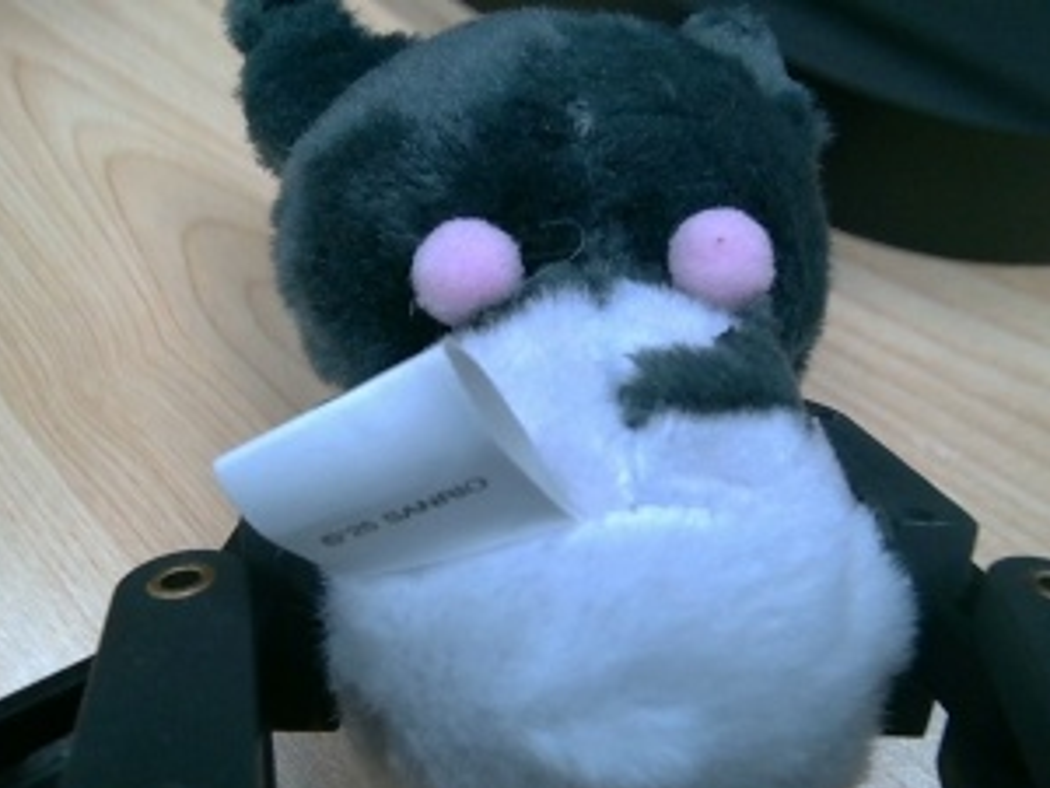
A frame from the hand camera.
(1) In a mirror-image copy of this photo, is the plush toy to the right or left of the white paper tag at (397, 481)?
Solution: left
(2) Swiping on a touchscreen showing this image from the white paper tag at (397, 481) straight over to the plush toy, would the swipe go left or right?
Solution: right
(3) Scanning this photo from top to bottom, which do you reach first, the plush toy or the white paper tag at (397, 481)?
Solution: the white paper tag
